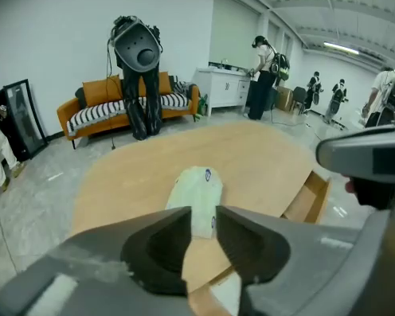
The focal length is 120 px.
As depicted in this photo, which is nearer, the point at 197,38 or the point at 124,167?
the point at 124,167

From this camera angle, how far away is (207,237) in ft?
0.73

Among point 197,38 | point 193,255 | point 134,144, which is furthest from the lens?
point 197,38

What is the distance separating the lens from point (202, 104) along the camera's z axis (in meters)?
1.97

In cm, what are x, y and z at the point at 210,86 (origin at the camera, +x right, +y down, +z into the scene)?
(20.1, -112.9, 168.9)

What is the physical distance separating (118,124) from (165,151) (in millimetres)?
1137

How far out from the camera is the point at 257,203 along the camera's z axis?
286 mm

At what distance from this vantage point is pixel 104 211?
24.9 cm

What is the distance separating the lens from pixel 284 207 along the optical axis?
0.876ft

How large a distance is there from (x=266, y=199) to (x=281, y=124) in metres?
2.36

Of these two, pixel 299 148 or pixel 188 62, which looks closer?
pixel 299 148

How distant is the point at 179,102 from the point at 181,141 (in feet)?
3.67

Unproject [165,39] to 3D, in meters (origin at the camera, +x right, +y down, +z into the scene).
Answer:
(-0.508, -1.777, 1.297)

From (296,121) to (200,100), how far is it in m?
2.30

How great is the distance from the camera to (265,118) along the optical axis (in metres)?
2.13

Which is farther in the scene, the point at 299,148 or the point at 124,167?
the point at 299,148

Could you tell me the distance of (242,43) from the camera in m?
1.90

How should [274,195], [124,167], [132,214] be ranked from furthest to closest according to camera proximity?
[124,167] > [274,195] > [132,214]

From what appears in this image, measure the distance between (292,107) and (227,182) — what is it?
4169mm

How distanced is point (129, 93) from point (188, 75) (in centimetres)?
123.5

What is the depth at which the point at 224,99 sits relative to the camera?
6.391ft

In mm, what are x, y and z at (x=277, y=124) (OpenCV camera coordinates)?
(1516, -626, 1947)

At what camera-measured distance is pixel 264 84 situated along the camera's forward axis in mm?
1549
